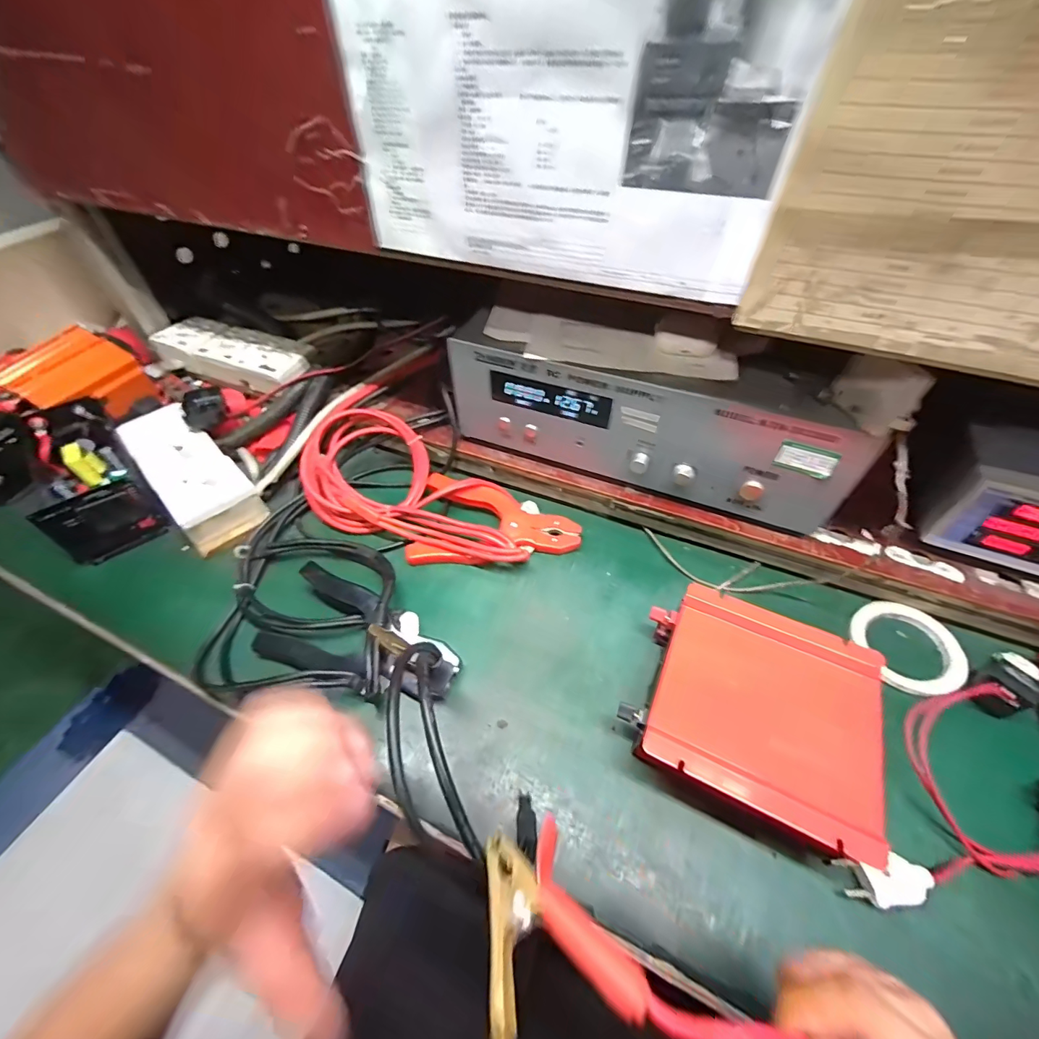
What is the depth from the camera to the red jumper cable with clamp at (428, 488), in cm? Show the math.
Opposite edges: (328, 415), (561, 554)
Physical span across the view: about 34.2 cm
Span in pixels = sqrt((561 - 328)^2 + (554 - 415)^2) = 271 px
Focal length: about 440 px
Depth = focal length * physical span / span in pixels = 440 * 34.2 / 271 = 55.5 cm
